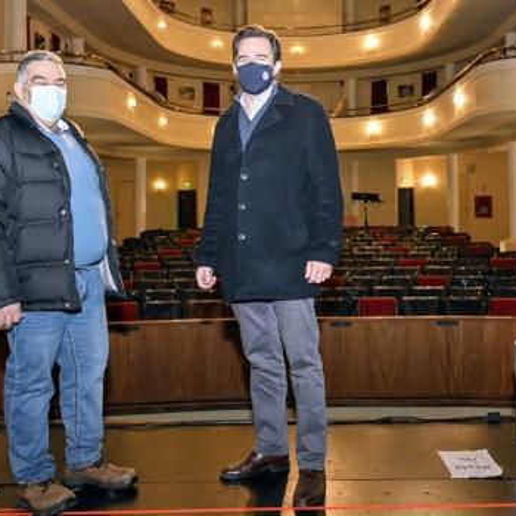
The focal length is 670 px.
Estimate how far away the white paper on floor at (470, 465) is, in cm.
294.7
